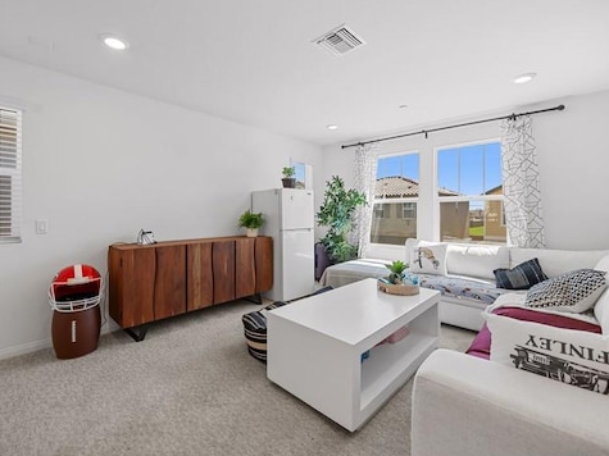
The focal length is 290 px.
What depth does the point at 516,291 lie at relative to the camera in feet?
9.54

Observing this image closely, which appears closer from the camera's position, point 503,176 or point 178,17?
point 178,17

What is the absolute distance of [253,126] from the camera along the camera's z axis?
4.04 meters

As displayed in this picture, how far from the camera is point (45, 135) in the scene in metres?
2.37

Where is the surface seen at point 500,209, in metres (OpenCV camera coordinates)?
(2.46, -0.26, 3.71)

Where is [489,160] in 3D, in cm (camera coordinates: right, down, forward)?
(238, -90, 377)

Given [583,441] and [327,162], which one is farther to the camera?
[327,162]

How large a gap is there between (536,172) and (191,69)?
3.84m

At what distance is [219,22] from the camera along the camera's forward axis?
1783 mm

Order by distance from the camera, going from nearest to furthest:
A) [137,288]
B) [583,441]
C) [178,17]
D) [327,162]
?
[583,441], [178,17], [137,288], [327,162]

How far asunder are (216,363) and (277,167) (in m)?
2.99

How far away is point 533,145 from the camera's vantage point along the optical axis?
132 inches

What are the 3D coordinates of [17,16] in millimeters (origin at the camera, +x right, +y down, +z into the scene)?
(-1840, -1363, 1678)

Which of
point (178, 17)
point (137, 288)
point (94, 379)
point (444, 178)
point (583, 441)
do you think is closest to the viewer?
point (583, 441)

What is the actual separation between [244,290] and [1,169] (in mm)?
2504

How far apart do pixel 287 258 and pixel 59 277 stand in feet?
7.84

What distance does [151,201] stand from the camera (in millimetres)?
3096

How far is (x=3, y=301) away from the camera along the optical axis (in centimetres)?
226

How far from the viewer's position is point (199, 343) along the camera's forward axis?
104 inches

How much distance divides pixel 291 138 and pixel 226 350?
337cm

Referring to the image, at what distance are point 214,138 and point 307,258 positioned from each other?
2.08 m

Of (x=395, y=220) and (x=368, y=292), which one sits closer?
(x=368, y=292)

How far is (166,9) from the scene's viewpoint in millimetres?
1656
